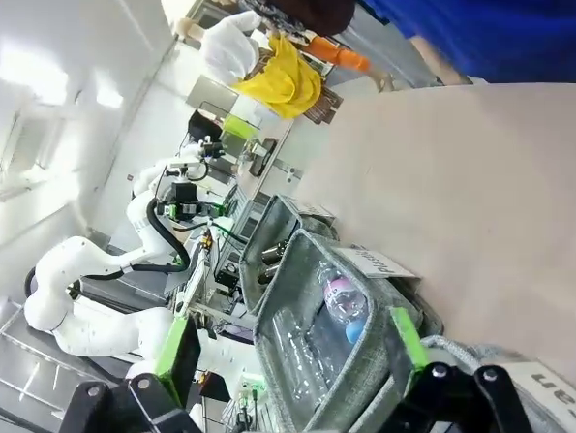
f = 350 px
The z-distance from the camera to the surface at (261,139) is 243.8 centimetres.
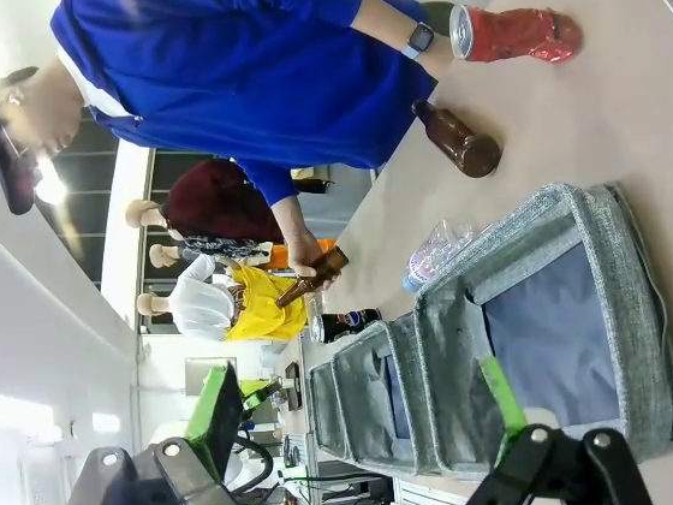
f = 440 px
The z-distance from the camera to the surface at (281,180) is 96.1 centimetres.
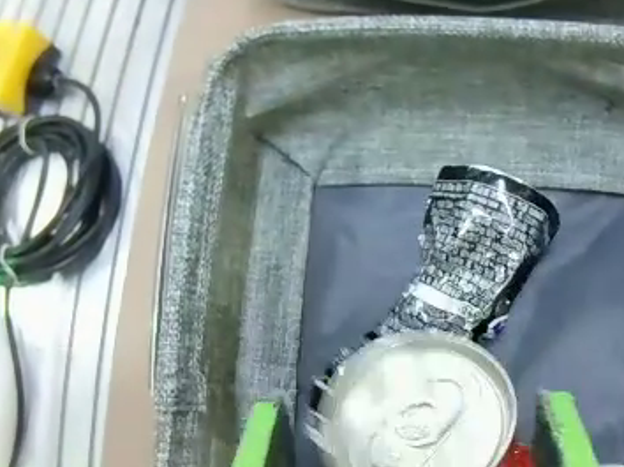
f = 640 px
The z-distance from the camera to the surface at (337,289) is 29.4 centimetres.
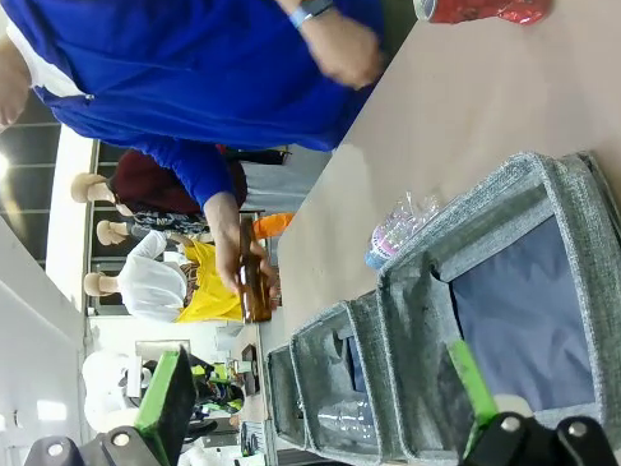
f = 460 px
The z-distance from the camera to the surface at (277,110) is 74.5 centimetres.
